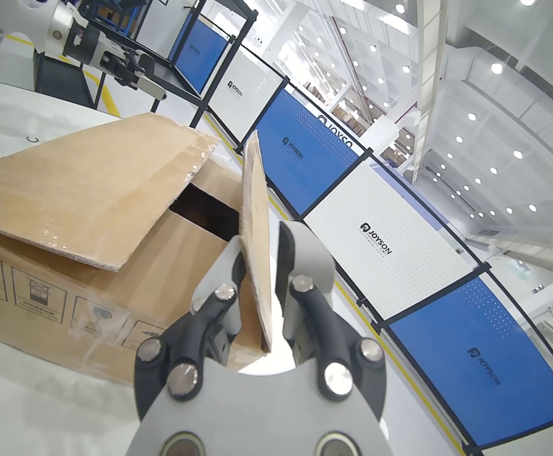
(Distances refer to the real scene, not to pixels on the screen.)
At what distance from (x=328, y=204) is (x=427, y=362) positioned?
6.165ft

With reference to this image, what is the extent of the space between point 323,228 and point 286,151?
112.4 cm

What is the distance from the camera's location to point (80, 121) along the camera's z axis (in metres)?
0.44

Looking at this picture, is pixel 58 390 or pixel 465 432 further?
pixel 465 432

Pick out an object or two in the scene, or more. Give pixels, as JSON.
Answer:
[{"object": "box", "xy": [78, 302]}]

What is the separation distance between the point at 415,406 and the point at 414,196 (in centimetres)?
190.1

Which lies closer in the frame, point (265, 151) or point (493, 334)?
point (493, 334)

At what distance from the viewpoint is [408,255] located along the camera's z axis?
2.04 metres

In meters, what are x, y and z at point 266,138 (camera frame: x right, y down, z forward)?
(-0.087, -1.169, 2.873)

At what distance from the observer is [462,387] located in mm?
1769

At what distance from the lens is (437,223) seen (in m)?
1.92

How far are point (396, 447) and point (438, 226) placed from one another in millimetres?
1768

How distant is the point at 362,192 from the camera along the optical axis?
2270 mm

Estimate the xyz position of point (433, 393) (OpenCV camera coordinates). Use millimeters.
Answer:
(1591, 1677, 1909)

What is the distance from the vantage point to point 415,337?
2003 mm

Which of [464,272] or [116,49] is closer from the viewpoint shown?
[116,49]

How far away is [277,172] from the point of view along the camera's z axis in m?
2.82

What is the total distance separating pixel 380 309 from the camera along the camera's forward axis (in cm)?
217.8
